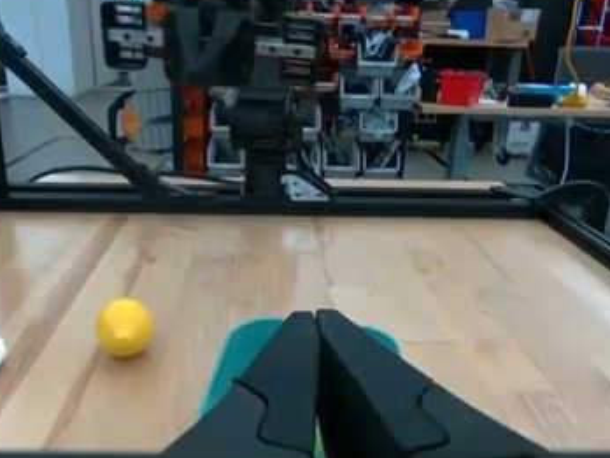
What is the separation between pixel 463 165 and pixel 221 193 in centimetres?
232.6

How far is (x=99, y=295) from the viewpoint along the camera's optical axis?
50.4 centimetres

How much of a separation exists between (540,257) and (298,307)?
295mm

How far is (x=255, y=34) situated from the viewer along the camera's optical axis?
0.457 m

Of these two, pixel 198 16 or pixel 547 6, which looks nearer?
pixel 198 16

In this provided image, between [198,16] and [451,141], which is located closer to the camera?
[198,16]

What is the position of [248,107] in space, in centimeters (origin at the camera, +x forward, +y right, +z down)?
(67.9, -6.9, -14.4)

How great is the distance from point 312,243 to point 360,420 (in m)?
0.576

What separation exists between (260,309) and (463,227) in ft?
1.086

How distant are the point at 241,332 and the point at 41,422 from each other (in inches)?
5.47

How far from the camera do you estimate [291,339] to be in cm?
9.0

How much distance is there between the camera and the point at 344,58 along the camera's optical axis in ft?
7.252

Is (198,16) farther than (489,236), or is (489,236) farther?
(489,236)

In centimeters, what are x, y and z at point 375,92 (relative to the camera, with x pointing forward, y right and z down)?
(222.9, 26.7, -52.5)

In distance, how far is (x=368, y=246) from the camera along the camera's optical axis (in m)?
0.646

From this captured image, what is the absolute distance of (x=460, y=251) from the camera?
2.118 ft

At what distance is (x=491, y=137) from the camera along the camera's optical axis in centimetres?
378.9

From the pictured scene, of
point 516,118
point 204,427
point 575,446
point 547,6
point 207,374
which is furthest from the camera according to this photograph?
point 547,6

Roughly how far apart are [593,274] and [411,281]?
0.190 metres

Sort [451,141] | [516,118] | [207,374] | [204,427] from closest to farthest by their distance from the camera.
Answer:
[204,427] < [207,374] < [516,118] < [451,141]

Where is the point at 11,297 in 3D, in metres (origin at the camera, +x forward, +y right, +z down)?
(0.491, -0.265, 0.062)

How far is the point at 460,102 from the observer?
2.399 metres

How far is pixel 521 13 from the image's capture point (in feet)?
11.832
